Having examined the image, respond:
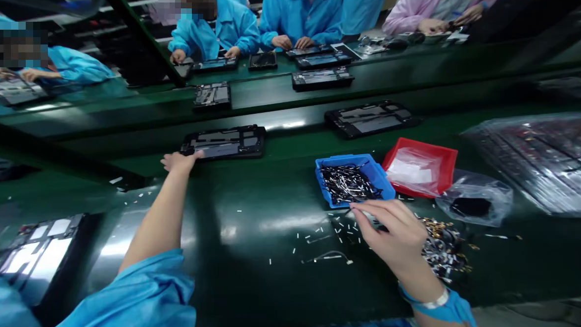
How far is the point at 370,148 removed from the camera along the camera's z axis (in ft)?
1.46

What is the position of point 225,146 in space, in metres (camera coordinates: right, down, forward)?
(-0.197, -0.066, 0.443)

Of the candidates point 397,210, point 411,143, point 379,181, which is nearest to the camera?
point 397,210

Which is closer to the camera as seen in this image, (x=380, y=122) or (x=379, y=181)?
(x=379, y=181)

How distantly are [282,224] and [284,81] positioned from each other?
79.8 cm

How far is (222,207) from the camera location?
0.35m

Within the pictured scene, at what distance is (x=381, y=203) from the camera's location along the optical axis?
0.749ft

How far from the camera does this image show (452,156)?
34.7 centimetres

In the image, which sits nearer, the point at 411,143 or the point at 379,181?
the point at 379,181

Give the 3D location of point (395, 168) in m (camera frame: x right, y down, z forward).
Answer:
(0.246, 0.016, 0.393)

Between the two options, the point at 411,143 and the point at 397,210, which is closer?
the point at 397,210

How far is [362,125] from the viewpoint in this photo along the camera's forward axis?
1.562 ft

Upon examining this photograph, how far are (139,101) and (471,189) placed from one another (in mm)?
1265

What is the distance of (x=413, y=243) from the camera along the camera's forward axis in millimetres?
191

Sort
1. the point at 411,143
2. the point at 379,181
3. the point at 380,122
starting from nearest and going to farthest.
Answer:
the point at 379,181 < the point at 411,143 < the point at 380,122

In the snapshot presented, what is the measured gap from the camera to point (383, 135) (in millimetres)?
474

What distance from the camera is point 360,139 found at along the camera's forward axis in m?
0.46

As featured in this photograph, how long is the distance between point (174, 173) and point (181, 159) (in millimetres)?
61

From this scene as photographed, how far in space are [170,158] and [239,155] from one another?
182mm

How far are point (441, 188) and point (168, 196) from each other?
0.51 metres

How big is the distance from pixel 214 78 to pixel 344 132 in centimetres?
89.0

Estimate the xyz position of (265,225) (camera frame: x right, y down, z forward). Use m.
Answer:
(-0.054, 0.175, 0.323)

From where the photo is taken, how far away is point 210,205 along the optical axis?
0.35 meters
